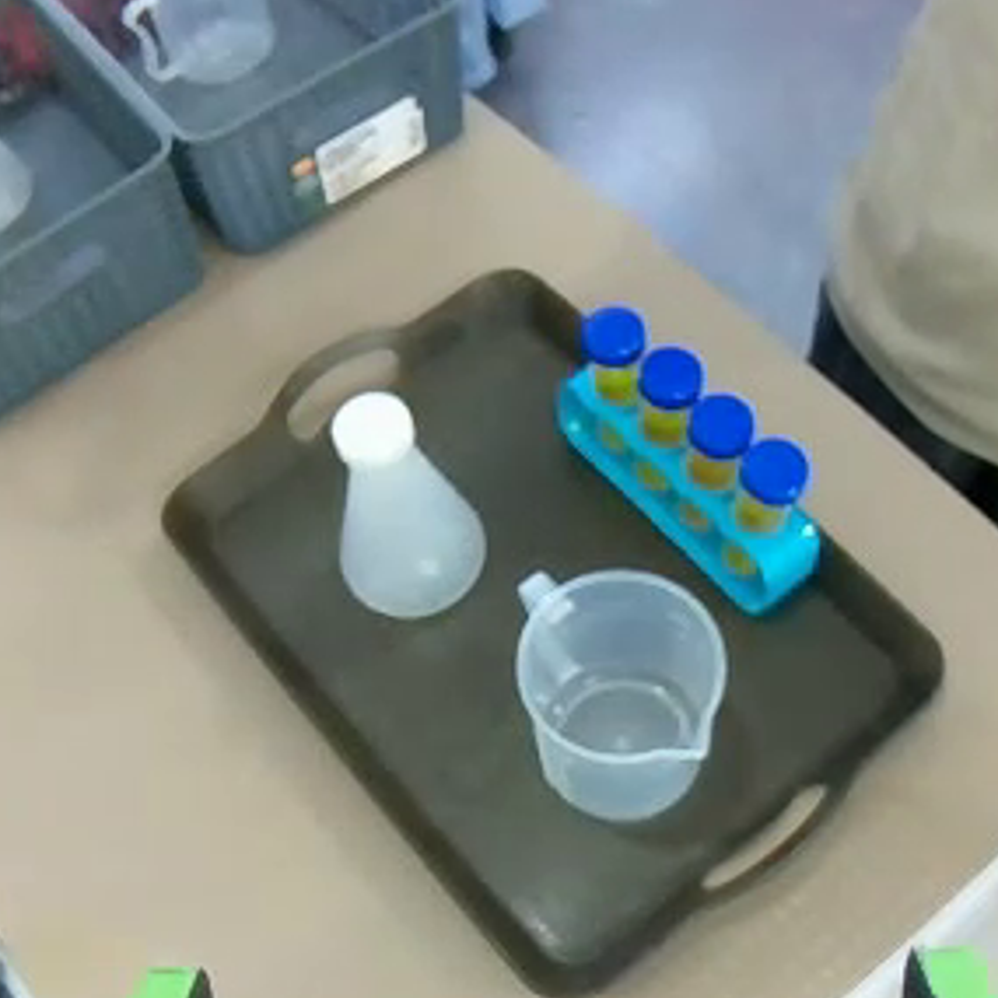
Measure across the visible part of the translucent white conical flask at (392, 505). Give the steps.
Actual size ≈ 6.2 cm
Edges: (347, 509), (462, 500)
Size in the image = √((462 − 347)² + (509 − 500)²) = 115 px
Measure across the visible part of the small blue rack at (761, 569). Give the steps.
Actual size ≈ 17.7 cm
Edges: (577, 371), (797, 586)
Size in the image = √((797 − 577)² + (586 − 371)²) = 308 px
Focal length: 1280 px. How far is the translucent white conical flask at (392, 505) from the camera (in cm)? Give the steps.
Distance from the camera = focal length × actual size / size in the image = 1280 × 6.2 / 115 = 69.0 cm
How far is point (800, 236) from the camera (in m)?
2.01
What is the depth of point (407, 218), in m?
0.87
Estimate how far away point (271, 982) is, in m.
0.64
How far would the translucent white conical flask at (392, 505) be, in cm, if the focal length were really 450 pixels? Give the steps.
Distance from the camera = focal length × actual size / size in the image = 450 × 6.2 / 115 = 24.3 cm
